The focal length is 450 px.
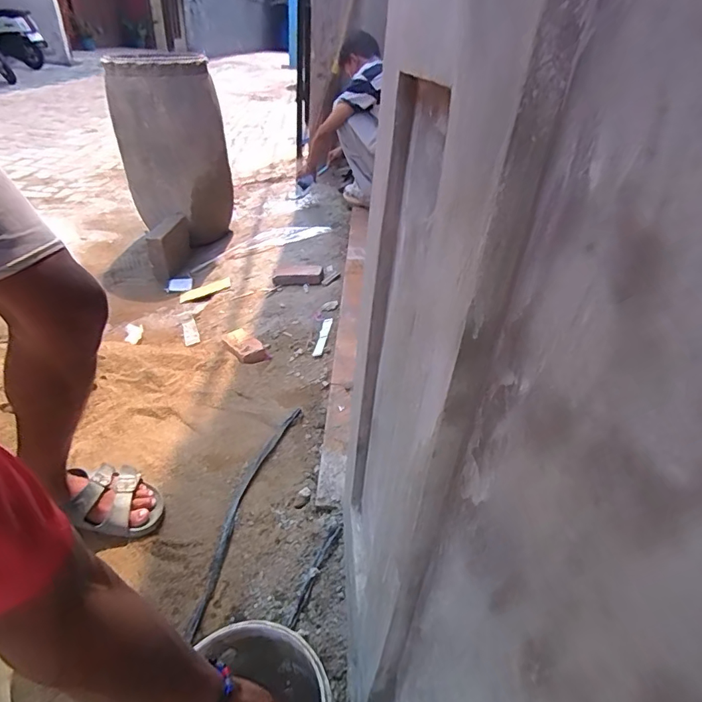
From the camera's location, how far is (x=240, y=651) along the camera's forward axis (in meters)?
0.547

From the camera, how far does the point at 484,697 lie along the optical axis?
0.756ft

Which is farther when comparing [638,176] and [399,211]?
[399,211]

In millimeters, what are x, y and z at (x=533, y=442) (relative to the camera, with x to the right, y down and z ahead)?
(76, 38, 186)

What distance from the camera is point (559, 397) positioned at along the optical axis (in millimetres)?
168

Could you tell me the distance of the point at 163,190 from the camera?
1862 mm

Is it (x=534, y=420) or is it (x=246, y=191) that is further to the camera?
(x=246, y=191)

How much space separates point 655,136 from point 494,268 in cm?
8.7

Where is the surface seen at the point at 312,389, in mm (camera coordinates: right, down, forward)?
(-98, 98, 1153)

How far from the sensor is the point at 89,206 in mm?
2322

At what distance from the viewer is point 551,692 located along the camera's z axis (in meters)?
0.170

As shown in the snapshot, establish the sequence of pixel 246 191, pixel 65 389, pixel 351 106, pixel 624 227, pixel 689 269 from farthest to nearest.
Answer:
pixel 246 191, pixel 351 106, pixel 65 389, pixel 624 227, pixel 689 269

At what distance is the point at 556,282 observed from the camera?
171 mm

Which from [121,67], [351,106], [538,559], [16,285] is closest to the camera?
[538,559]

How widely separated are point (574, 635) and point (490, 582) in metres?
0.071

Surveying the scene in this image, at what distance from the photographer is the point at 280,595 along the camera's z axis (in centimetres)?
71.7

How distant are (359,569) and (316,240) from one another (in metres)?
1.560

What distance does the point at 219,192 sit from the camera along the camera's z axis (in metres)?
1.932

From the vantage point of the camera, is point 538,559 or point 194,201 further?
point 194,201

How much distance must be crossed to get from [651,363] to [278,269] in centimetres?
171.2

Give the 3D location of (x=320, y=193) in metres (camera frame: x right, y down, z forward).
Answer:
(-0.160, -0.819, 2.402)

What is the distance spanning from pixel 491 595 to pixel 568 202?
0.186m

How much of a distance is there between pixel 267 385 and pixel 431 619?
907 mm
